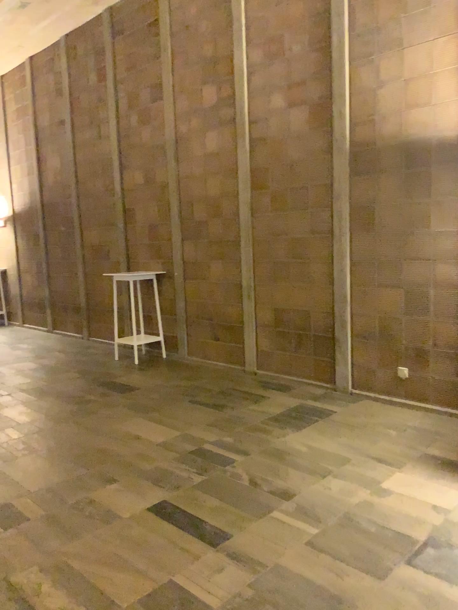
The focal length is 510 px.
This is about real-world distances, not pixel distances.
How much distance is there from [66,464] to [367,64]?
4.11 metres

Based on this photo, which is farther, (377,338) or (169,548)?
(377,338)

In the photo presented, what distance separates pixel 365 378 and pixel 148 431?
2118 mm

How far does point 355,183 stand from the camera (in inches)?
185

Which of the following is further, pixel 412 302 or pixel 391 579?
pixel 412 302

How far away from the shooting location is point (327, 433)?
398 cm

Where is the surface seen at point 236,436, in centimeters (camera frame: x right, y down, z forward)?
(6, 109, 400)

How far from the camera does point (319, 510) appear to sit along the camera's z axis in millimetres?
2871

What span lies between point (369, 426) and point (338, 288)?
55.2 inches

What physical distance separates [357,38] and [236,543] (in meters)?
4.19

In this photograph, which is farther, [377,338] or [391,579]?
[377,338]

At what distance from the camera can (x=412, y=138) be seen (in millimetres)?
4246

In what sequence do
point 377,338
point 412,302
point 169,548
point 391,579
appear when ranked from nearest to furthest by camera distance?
point 391,579 < point 169,548 < point 412,302 < point 377,338

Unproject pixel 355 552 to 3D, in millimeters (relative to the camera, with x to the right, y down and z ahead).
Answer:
(624, 1247, 2477)

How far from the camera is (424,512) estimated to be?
2.81m

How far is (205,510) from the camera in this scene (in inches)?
115

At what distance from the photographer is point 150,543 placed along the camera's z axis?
8.57ft

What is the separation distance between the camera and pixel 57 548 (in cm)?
261

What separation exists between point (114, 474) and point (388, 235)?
3.01 meters

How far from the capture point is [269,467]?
3441 millimetres

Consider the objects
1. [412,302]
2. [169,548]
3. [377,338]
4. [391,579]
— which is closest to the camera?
[391,579]

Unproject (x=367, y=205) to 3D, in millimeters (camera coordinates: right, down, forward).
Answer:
(1275, -855, 4633)

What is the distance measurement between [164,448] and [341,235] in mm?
2539
